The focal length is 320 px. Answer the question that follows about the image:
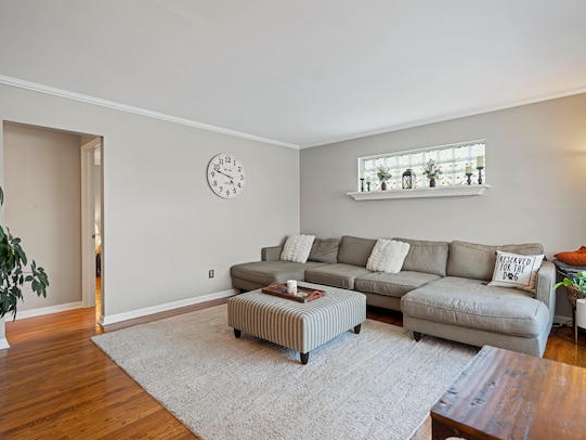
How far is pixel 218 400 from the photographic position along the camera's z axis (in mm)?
2135

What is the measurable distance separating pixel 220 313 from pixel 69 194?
259cm

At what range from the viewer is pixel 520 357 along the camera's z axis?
1767mm

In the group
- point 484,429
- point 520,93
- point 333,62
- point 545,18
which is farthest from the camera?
point 520,93

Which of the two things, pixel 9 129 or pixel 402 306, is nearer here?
pixel 402 306

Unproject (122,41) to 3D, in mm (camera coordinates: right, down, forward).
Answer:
(-1193, -1255, 2306)

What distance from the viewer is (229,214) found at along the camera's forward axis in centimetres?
478

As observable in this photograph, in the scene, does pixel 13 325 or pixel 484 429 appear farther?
pixel 13 325

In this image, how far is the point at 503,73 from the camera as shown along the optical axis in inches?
109

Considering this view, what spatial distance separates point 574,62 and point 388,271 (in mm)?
2674

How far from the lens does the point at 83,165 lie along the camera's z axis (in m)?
4.38

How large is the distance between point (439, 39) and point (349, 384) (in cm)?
251

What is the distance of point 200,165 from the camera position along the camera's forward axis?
4.42 m

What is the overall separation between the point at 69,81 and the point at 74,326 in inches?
98.9

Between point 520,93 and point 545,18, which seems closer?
point 545,18

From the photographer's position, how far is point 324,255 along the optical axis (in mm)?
4969

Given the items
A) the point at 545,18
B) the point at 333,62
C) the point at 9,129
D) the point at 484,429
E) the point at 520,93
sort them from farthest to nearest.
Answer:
the point at 9,129 > the point at 520,93 > the point at 333,62 > the point at 545,18 > the point at 484,429

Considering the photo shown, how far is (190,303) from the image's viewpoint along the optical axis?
4.32 metres

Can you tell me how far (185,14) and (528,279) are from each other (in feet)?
11.8

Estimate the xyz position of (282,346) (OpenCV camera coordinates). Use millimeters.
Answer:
(-90, 1100, 2839)

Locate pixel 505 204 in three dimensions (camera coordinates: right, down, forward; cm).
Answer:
(246, -18, 365)

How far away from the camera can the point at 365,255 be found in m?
4.60

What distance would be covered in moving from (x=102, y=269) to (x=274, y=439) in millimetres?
2769
